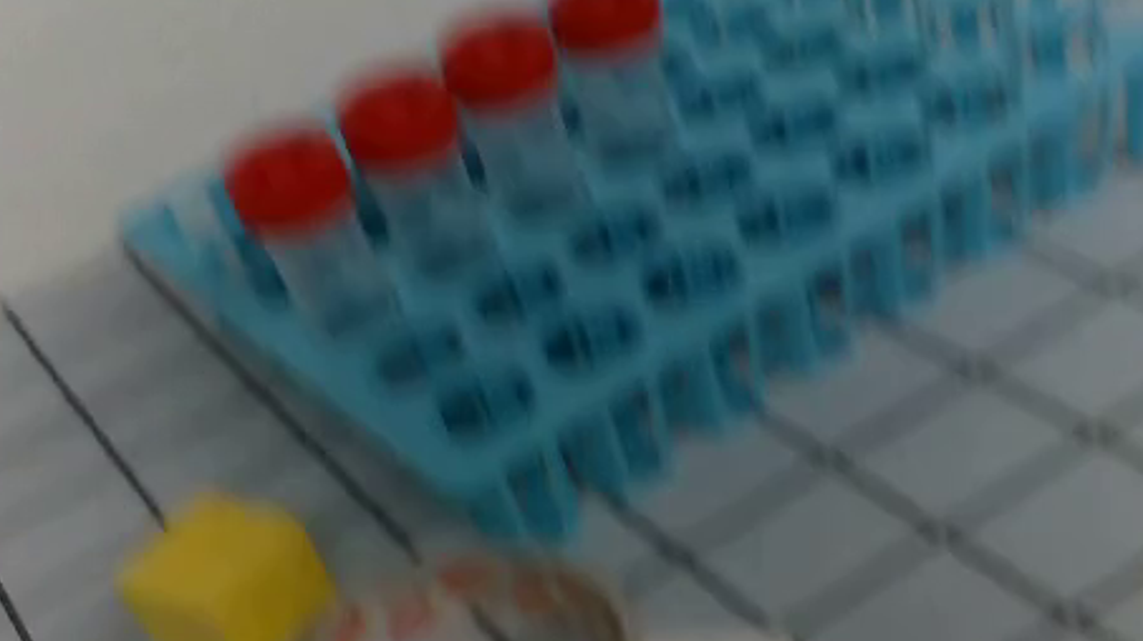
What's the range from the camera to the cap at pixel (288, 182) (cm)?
Approximately 38.4 centimetres
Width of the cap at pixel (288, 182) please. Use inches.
Approximately 1.1 inches
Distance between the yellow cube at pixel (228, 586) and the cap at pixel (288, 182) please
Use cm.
Approximately 10.2 centimetres
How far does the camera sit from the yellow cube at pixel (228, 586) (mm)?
Approximately 376 millimetres
